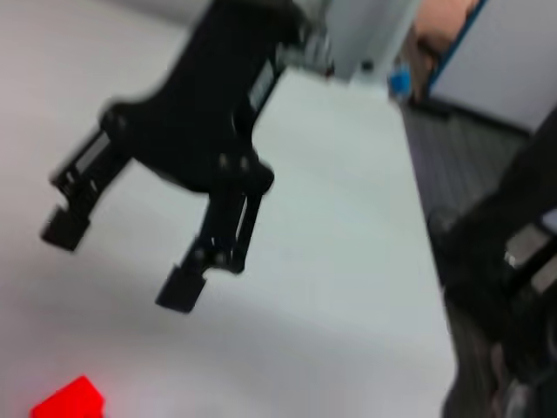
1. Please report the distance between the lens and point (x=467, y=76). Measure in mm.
2272 millimeters
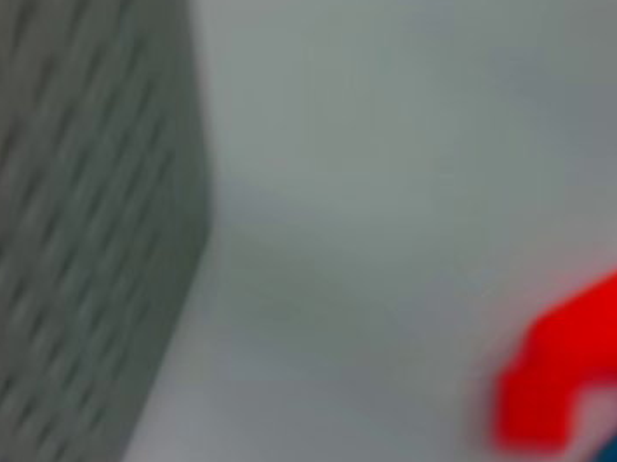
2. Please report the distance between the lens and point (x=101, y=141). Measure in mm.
163 millimeters
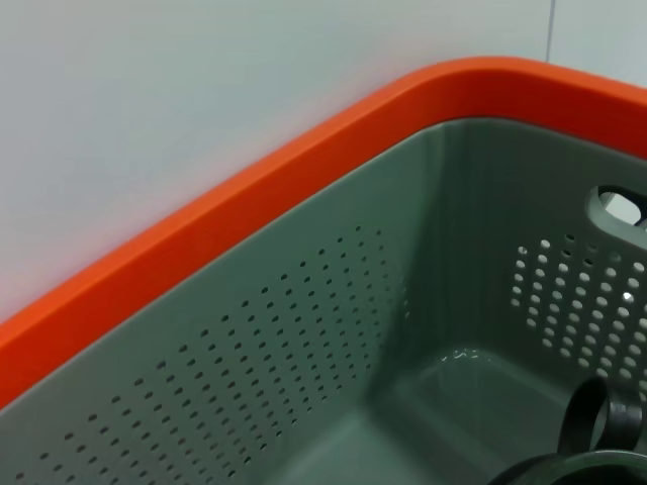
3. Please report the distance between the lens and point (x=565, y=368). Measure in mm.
329 millimeters
